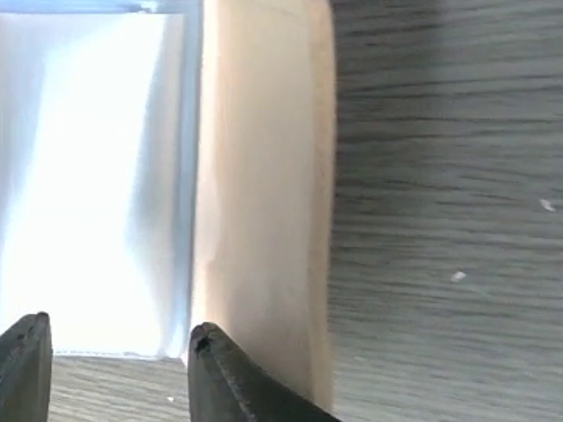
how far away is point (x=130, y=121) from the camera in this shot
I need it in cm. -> 16.3
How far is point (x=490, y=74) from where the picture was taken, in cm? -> 14.6
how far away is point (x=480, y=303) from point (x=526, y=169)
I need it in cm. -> 3.1
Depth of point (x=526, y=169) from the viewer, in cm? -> 14.9
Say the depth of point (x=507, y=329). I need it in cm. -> 16.1
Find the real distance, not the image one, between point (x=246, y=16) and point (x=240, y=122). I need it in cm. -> 2.3
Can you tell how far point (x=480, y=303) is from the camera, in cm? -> 16.1
